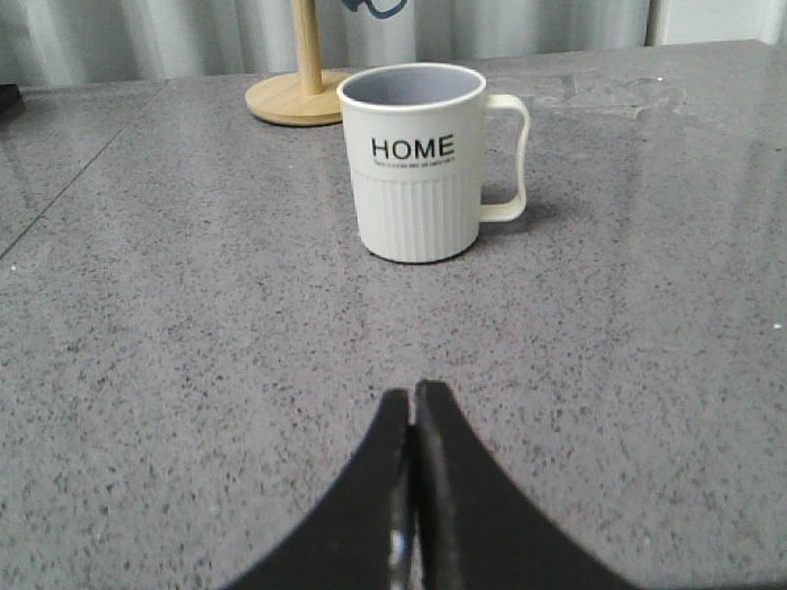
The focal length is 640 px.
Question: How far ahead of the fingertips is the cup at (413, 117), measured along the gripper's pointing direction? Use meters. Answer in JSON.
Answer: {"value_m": 0.220}

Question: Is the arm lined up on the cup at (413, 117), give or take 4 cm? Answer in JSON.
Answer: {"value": true}

